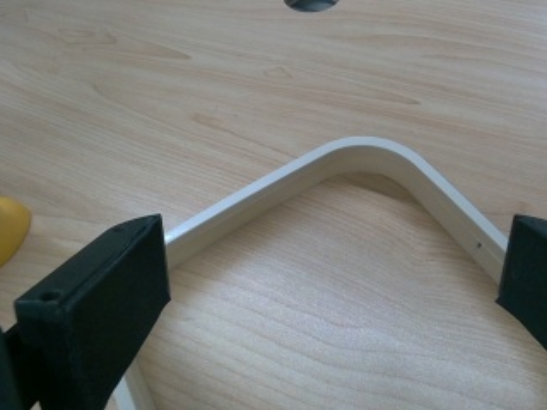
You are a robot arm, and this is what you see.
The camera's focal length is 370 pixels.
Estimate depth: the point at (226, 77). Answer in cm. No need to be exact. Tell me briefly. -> Maybe 28 cm.
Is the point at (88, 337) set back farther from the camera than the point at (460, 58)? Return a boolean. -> False
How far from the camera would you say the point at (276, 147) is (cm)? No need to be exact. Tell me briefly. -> Close to 24 cm.
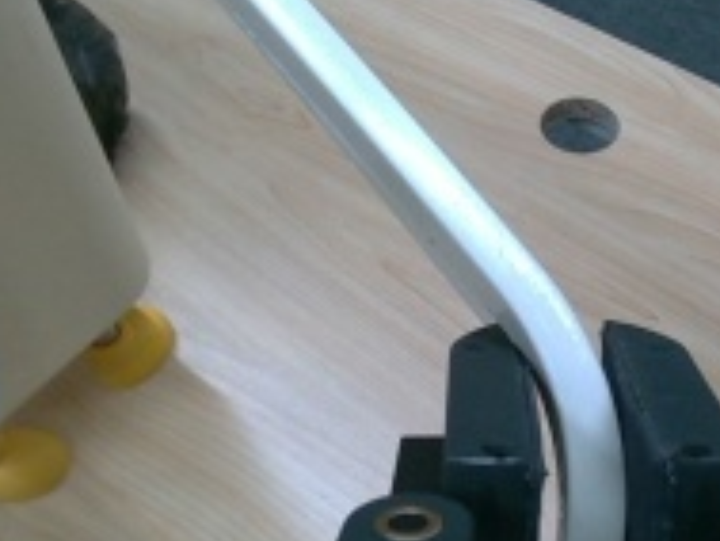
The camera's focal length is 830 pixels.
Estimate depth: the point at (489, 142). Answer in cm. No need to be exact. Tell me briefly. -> Maybe 51 cm.
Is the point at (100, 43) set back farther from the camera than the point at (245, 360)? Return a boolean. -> True
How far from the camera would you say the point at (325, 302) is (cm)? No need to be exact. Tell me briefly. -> Close to 46 cm.
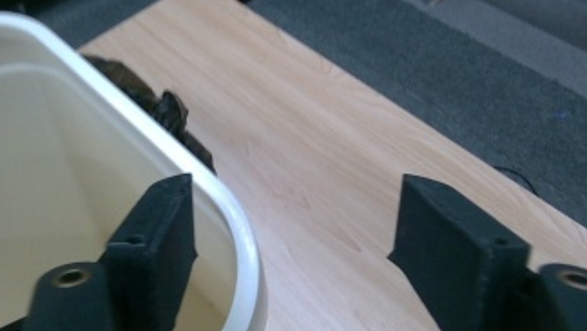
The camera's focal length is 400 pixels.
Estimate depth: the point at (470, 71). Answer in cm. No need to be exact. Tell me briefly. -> Maybe 140 cm.
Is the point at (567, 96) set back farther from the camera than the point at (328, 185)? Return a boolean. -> True
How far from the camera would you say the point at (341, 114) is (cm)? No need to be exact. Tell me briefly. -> Close to 51 cm.
